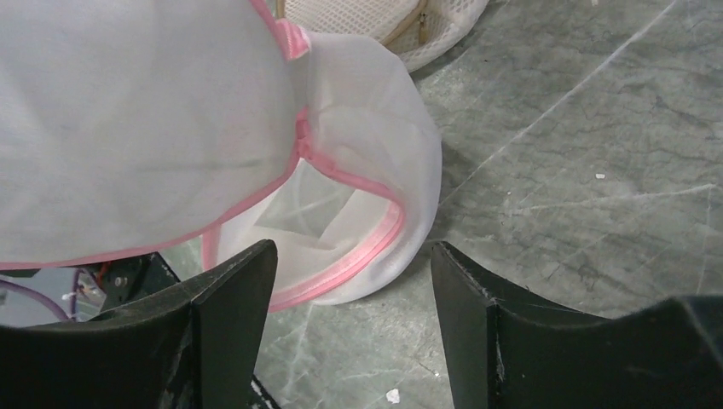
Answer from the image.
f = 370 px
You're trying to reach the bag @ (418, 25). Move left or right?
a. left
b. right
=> b
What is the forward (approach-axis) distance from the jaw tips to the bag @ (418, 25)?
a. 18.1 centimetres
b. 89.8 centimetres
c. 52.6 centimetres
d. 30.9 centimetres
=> a
